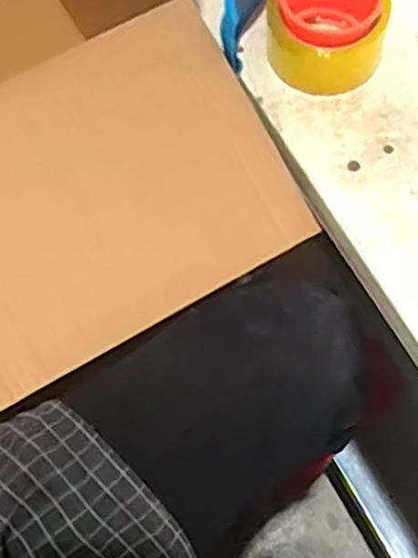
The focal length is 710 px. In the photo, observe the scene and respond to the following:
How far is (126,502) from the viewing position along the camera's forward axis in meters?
0.422

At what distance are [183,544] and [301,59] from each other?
0.376 metres

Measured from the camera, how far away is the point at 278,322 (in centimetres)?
44.0

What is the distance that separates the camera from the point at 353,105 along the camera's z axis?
0.587m

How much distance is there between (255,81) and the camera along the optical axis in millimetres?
598

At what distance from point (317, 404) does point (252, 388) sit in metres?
0.044

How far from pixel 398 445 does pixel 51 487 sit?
59.5 centimetres

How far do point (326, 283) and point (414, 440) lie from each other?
490mm

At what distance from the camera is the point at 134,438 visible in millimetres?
455

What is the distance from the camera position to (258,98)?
590 millimetres

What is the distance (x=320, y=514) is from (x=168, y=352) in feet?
2.159

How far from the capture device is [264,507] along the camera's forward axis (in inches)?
40.11

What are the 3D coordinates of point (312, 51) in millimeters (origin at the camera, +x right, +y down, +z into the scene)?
(81, -172, 569)

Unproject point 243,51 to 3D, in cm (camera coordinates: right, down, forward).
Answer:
(3.0, -18.5, 61.6)

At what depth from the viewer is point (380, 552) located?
0.897m

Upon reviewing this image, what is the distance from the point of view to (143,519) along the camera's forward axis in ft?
1.402

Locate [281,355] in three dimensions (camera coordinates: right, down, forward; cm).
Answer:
(4.5, 4.8, 43.4)

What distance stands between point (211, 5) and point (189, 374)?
346 mm
